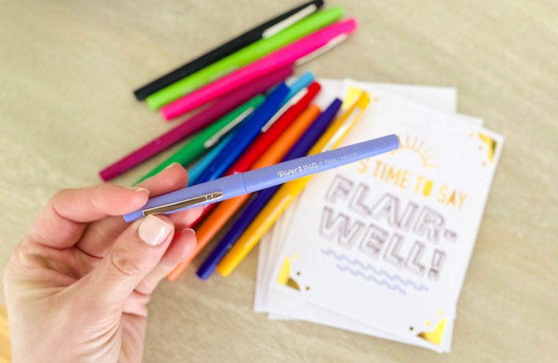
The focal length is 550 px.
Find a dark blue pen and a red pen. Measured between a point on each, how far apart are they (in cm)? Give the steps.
Dark blue pen: pixel (267, 192), depth ≈ 32.9 cm
Red pen: pixel (196, 123), depth ≈ 33.9 cm
Gap in the image plane ≈ 6.0 cm
Depth gap = 33.9 - 32.9 = 1.0 cm
Total distance = √(gap in the image plane² + depth gap²) = √(6.0² + 1.0²) = 6.1 cm
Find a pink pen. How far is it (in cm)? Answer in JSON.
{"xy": [263, 67], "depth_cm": 34.7}
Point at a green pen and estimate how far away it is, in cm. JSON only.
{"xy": [243, 57], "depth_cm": 35.2}
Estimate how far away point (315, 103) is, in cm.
35.5
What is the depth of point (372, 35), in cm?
36.7
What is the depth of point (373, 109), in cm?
35.3
